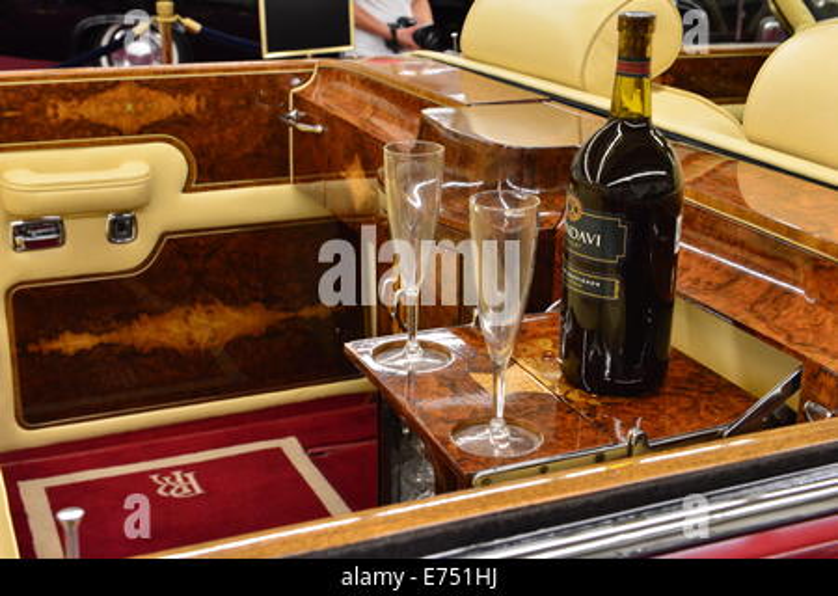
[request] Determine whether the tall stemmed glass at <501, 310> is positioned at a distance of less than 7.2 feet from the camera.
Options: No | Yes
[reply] Yes
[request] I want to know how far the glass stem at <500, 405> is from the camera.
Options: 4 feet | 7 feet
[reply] 4 feet
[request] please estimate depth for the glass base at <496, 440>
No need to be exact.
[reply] 4 feet
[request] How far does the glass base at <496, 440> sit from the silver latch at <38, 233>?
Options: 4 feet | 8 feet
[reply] 4 feet
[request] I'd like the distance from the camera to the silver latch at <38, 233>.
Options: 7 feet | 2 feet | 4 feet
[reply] 7 feet
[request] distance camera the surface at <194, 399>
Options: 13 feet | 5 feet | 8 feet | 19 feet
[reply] 8 feet
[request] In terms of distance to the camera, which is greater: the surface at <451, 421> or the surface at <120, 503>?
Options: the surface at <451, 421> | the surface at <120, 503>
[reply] the surface at <120, 503>
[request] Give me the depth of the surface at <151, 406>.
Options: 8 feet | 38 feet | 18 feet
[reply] 8 feet
